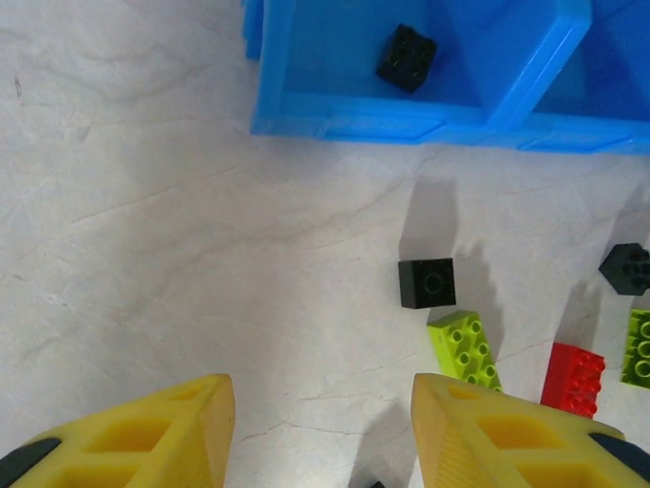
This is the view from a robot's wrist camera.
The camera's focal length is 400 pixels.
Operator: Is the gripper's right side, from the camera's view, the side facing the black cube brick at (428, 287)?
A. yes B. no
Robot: A
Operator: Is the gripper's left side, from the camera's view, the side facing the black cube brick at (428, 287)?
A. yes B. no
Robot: B
